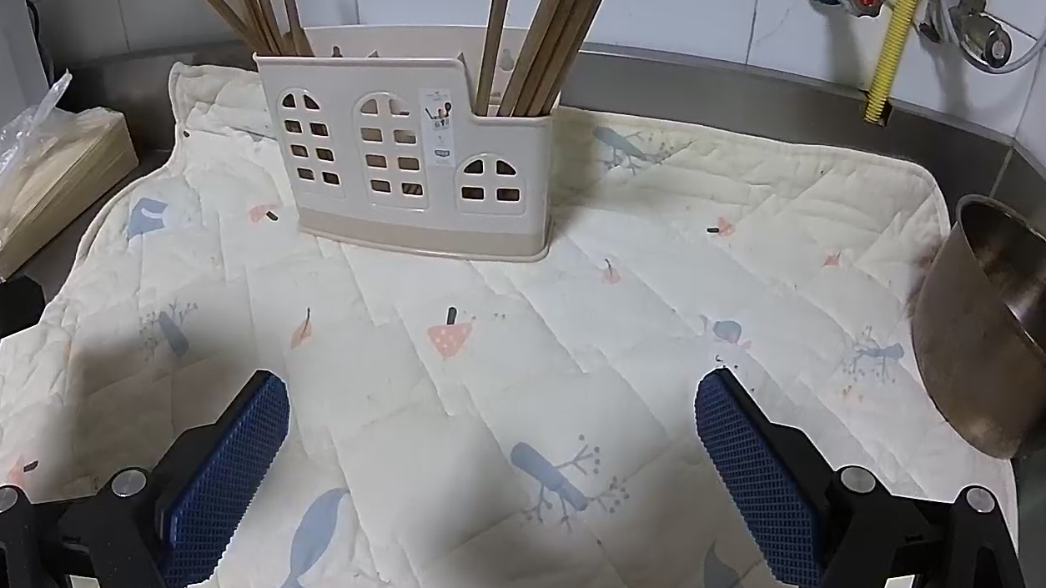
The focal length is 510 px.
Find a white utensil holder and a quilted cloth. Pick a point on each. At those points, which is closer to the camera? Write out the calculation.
White utensil holder: pixel (389, 156), depth: about 31.1 cm
Quilted cloth: pixel (491, 535), depth: about 19.8 cm
Depths: 19.8 < 31.1
Closer: quilted cloth
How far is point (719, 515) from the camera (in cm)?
19.6
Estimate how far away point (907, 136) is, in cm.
32.3
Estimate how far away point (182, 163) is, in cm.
44.4
